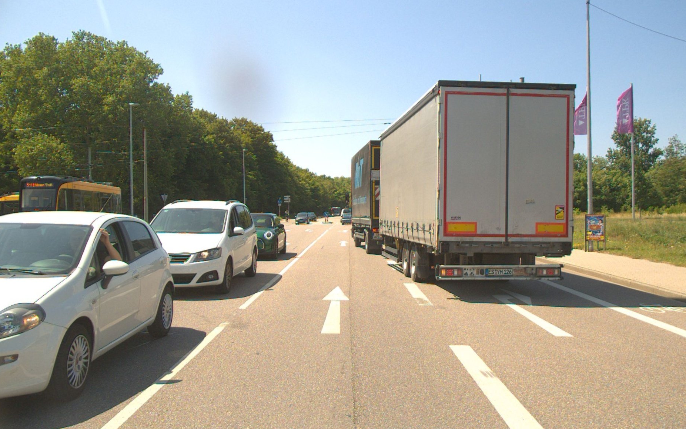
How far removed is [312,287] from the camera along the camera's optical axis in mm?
12212

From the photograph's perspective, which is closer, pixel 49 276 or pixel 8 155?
pixel 49 276

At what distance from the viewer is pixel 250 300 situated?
1048 centimetres

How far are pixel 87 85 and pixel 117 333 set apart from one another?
2827 inches

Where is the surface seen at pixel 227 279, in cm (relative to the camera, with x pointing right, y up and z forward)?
(-215, -115, 1114)

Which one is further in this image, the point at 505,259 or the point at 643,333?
the point at 505,259

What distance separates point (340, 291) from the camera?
11.7m

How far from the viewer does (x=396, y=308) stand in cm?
983

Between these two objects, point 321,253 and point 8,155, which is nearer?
point 321,253

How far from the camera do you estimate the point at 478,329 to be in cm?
806

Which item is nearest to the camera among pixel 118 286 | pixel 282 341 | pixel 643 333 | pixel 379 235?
pixel 118 286

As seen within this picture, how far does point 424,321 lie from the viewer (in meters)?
8.51

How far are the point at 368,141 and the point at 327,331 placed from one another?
1217 cm

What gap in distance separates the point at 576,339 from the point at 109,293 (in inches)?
218

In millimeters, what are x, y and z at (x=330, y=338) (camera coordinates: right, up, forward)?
(-153, -1442, 7343)

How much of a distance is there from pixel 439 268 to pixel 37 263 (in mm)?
8562

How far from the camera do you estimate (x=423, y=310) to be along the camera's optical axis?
9.54m

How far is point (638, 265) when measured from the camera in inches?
616

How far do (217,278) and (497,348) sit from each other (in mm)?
5443

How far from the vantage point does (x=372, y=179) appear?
19.5m

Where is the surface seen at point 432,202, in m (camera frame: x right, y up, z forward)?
(1.67, 0.22, 11.09)

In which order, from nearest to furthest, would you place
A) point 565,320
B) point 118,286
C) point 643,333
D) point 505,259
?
point 118,286, point 643,333, point 565,320, point 505,259

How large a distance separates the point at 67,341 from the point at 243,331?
125 inches
